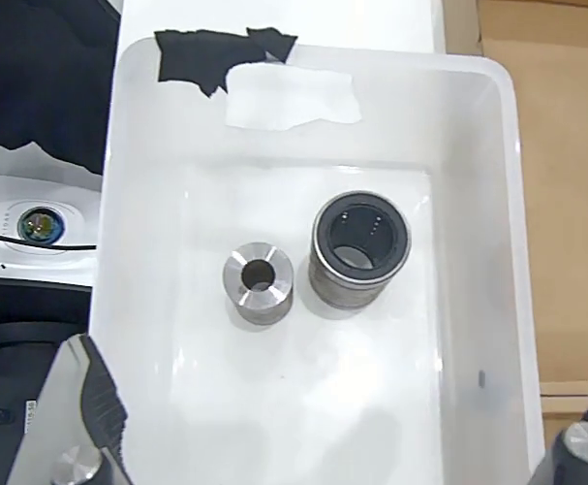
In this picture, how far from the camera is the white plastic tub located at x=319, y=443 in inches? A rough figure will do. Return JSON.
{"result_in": 11}
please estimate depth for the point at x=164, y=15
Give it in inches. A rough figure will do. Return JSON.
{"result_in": 15}
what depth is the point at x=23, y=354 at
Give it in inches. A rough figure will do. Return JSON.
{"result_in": 24}
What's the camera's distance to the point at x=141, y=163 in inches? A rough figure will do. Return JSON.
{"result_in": 10}
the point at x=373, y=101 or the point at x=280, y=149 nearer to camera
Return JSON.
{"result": "point at x=373, y=101"}
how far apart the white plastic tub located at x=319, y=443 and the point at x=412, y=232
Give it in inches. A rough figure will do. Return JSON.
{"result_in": 6}
